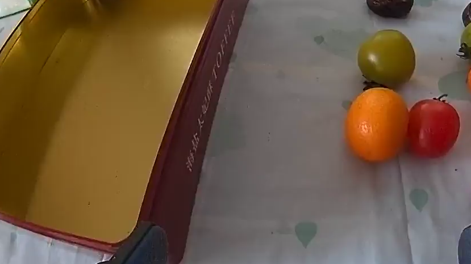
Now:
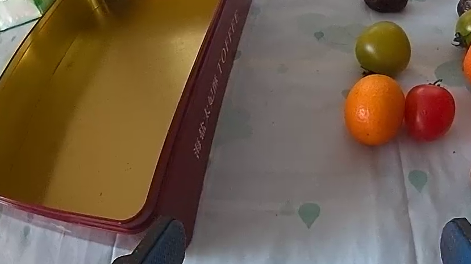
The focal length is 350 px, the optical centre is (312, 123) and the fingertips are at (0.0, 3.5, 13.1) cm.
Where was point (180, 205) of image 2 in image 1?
[171, 221]
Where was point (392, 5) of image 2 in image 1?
[396, 10]
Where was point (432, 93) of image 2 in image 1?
[437, 109]
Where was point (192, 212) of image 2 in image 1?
[184, 227]
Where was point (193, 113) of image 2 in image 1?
[187, 121]
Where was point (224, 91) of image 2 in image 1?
[218, 98]
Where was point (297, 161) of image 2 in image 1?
[295, 177]
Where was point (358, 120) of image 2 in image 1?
[360, 137]
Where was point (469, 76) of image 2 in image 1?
out of view
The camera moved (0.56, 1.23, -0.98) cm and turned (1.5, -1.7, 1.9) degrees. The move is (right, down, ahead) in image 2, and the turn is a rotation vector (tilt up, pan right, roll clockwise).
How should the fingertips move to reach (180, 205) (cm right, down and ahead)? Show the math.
In image 1: (171, 221)
Lens distortion: too large to triangulate
Depth ≈ 16.2 cm
Right of the camera ≈ -6.5 cm
Down from the camera ≈ 4.1 cm
From the fingertips = (right, down, depth) - fingertips = (-6.5, 4.1, 16.2) - (0.0, 3.5, 13.1) = (-6.5, 0.6, 3.1) cm
Between the fingers? no
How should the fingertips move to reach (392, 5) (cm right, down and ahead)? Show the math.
In image 1: (396, 10)
Lens distortion: small
With the camera's turn undone = (396, 10) rotated by (-1.5, 1.7, -1.9) degrees = (403, 16)
Parallax in x = 403 - 392 = 11 px
Pixels from centre = 403 - 312 = 91 px
Depth = (focal length × move right - pixels from centre × move ahead) / parallax = (350 × 0.56 - 91 × (-0.98)) / 11 = (196 - (-89.18)) / 11 = 285.18 / 11 = 25.9 cm
Right of the camera ≈ 6.3 cm
Down from the camera ≈ -9.3 cm
From the fingertips = (right, down, depth) - fingertips = (6.3, -9.3, 25.9) - (0.0, 3.5, 13.1) = (6.3, -12.8, 12.8) cm
Between the fingers? no
